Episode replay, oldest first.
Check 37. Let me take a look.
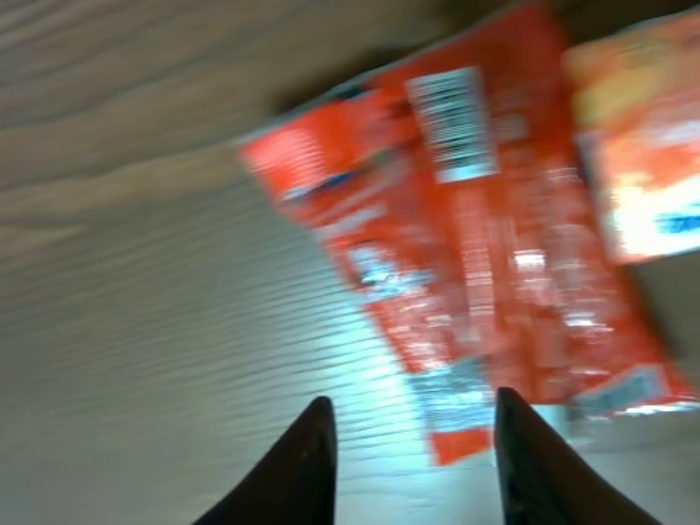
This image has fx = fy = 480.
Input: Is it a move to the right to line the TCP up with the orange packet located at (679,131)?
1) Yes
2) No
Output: 1) Yes
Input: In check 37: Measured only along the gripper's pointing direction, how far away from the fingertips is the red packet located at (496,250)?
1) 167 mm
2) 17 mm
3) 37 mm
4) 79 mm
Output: 4) 79 mm
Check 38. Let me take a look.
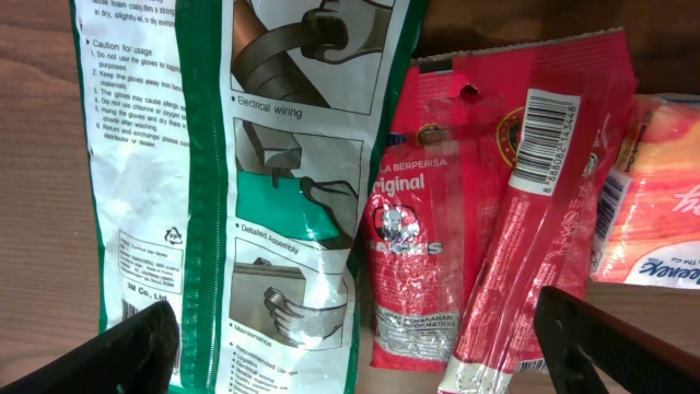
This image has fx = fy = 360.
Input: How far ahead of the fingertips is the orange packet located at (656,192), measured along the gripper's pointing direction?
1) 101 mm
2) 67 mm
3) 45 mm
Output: 3) 45 mm
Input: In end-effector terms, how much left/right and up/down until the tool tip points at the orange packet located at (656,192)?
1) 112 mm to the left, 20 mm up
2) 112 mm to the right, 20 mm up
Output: 2) 112 mm to the right, 20 mm up
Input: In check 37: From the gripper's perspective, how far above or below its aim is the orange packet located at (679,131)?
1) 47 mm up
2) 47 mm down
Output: 1) 47 mm up
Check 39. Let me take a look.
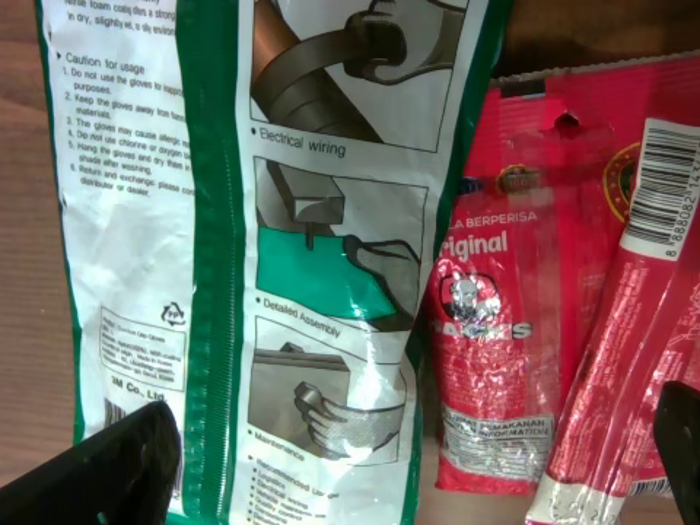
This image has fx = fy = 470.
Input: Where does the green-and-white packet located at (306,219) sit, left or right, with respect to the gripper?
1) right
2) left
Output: 2) left
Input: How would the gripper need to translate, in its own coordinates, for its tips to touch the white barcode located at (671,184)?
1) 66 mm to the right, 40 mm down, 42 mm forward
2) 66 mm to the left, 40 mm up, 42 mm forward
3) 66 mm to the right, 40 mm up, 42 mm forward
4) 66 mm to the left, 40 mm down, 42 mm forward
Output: 3) 66 mm to the right, 40 mm up, 42 mm forward
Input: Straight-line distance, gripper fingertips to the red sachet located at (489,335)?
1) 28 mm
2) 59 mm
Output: 2) 59 mm
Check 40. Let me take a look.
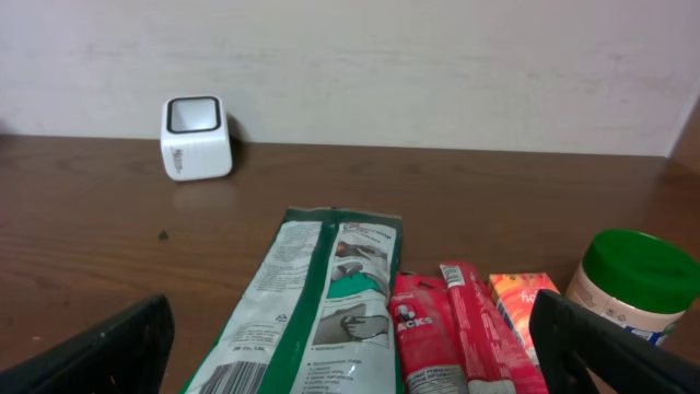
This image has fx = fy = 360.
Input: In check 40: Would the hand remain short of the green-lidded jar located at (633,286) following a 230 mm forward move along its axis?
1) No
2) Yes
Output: 1) No
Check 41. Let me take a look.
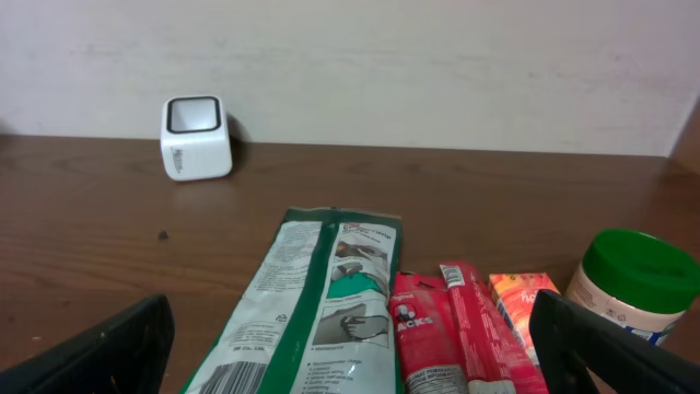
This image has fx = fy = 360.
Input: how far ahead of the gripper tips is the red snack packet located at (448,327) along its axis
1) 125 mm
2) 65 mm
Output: 1) 125 mm
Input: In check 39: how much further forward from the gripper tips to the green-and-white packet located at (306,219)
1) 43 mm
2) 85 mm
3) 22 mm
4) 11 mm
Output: 1) 43 mm
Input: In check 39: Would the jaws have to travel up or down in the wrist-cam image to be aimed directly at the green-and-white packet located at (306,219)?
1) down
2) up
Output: 2) up
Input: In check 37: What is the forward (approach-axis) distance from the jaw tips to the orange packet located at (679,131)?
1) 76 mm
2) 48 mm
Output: 1) 76 mm
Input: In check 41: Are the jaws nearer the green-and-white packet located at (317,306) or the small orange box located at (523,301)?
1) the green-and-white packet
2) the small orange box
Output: 1) the green-and-white packet
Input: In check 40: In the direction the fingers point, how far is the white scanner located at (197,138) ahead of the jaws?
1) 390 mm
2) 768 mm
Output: 1) 390 mm
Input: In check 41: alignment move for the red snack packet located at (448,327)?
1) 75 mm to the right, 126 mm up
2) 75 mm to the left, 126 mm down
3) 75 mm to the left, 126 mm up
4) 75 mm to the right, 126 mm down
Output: 4) 75 mm to the right, 126 mm down
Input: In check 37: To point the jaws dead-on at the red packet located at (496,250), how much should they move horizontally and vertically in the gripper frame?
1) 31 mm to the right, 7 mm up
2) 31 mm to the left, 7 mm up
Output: 1) 31 mm to the right, 7 mm up
